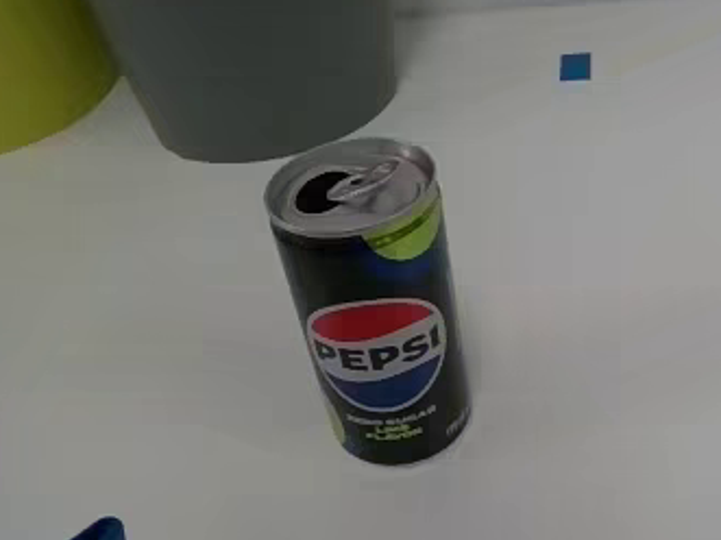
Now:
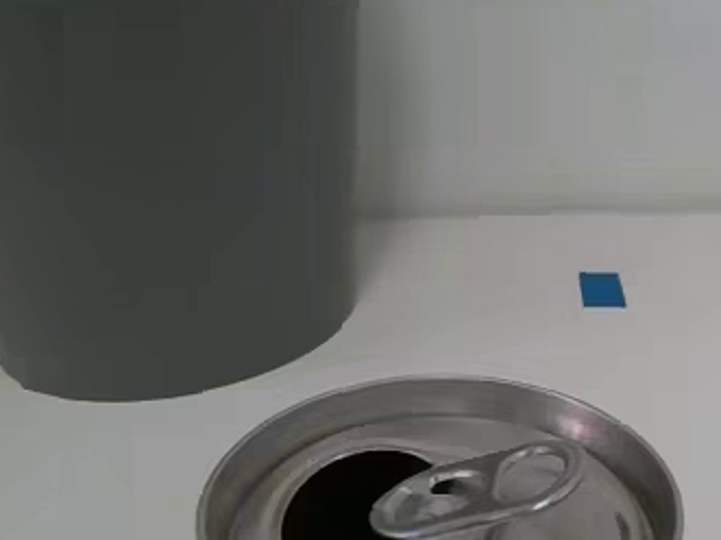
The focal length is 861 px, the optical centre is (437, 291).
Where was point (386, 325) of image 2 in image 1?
[418, 101]
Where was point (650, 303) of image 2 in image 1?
[611, 75]
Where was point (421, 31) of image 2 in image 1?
out of view
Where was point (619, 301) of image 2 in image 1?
[587, 75]
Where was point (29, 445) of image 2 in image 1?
[192, 192]
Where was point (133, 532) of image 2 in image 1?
[267, 235]
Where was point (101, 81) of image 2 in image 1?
out of view
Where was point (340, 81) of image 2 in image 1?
out of view
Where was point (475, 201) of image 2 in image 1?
out of view
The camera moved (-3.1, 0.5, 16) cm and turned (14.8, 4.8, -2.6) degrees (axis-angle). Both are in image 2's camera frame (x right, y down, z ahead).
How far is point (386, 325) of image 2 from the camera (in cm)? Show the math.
Same point in image 1: (418, 101)
Lens distortion: small
Without the rotation = (418, 101) rotated by (-14.8, -4.8, 2.6) degrees = (350, 324)
Parallax in x = 350 - 386 = -36 px
Pixels from centre = 350 - 437 = -87 px
Depth = (focal length * move right - pixels from centre * move ahead) / parallax = (861 * (-3.1) - (-87) * 16) / (-36) = (-2669.1 - (-1392)) / (-36) = -1277.1 / (-36) = 35.5 cm
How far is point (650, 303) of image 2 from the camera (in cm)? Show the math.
Same point in image 1: (611, 75)
Lens distortion: small
Without the rotation = (611, 75) rotated by (-14.8, -4.8, 2.6) degrees = (537, 309)
Parallax in x = 537 - 650 = -113 px
Pixels from centre = 537 - 437 = 100 px
Depth = (focal length * move right - pixels from centre * move ahead) / parallax = (861 * (-3.1) - 100 * 16) / (-113) = (-2669.1 - 1600) / (-113) = -4269.1 / (-113) = 37.8 cm
